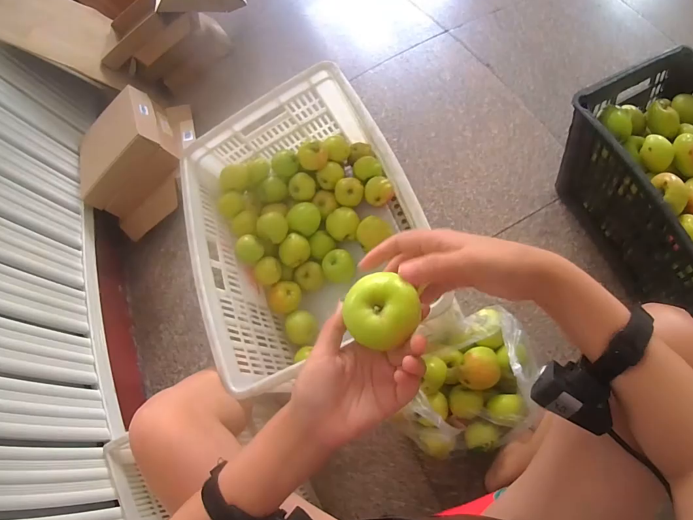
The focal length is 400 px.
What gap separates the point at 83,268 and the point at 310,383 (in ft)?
2.958

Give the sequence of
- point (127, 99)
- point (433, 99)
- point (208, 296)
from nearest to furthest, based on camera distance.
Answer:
point (208, 296)
point (433, 99)
point (127, 99)

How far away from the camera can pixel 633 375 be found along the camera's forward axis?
22.1cm

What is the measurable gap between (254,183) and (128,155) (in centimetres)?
42.1

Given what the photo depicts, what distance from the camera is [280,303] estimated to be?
792 millimetres

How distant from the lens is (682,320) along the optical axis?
10.07 inches

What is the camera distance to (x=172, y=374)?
0.941 meters

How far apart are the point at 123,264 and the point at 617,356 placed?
1280 mm

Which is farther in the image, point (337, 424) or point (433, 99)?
point (433, 99)

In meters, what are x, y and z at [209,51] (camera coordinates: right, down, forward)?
(-0.530, -0.810, 1.336)

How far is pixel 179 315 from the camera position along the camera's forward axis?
1024 millimetres

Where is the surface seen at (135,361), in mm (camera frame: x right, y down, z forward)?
(-594, 270, 989)

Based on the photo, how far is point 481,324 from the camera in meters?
0.627

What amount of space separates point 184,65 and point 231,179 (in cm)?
84.9

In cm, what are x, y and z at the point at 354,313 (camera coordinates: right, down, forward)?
(0.6, 4.0, 29.7)

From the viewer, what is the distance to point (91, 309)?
2.756ft

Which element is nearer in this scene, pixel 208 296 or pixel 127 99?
pixel 208 296

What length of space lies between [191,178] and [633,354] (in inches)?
30.34

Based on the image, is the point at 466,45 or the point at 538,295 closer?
the point at 538,295

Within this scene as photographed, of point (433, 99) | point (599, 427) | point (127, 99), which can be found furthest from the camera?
point (127, 99)

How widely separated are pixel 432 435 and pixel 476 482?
0.520ft

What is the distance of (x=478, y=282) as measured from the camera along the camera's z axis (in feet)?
0.870

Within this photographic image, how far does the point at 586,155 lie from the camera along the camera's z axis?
0.575 metres
